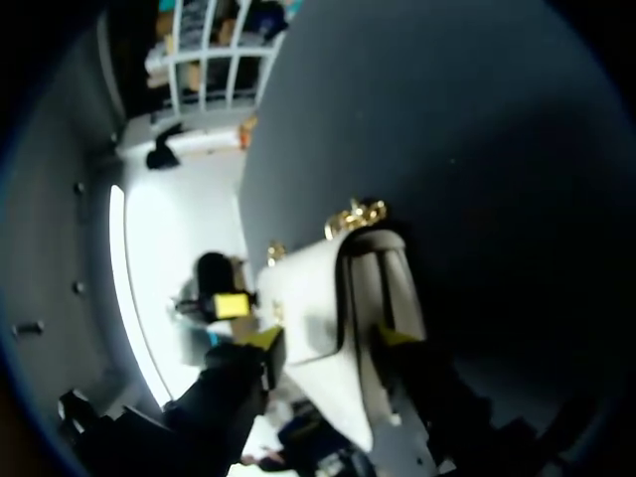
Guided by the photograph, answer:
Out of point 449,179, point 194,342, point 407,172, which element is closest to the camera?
point 449,179

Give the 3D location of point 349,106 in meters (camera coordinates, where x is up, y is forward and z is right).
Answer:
(0.102, 0.129, 0.016)

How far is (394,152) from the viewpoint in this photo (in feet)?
0.35

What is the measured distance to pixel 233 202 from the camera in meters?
2.52

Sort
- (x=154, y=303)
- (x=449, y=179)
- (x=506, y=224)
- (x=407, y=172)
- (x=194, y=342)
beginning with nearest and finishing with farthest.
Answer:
(x=506, y=224), (x=449, y=179), (x=407, y=172), (x=194, y=342), (x=154, y=303)

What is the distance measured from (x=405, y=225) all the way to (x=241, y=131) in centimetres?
331.6

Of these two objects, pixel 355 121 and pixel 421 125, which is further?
pixel 355 121

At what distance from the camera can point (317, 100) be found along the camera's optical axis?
16.4cm

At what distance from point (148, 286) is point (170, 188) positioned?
4.202ft

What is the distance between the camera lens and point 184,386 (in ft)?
5.94

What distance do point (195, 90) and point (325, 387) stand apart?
405.0cm

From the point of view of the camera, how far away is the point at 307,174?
8.29 inches

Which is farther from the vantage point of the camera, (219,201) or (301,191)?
(219,201)

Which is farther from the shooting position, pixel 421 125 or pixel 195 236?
pixel 195 236

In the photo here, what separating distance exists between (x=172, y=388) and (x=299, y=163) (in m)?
3.16

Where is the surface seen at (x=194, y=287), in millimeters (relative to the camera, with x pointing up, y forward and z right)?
(-67, 295, -219)

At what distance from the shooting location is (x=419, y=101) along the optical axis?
0.267 feet

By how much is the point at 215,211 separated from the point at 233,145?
1052 millimetres

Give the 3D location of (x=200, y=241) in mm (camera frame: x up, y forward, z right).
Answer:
(60, 2245, -1543)

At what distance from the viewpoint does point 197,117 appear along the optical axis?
2.37 m

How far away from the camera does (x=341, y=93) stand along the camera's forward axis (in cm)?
13.2

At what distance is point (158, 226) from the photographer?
2.00 meters

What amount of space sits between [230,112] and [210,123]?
0.36 m
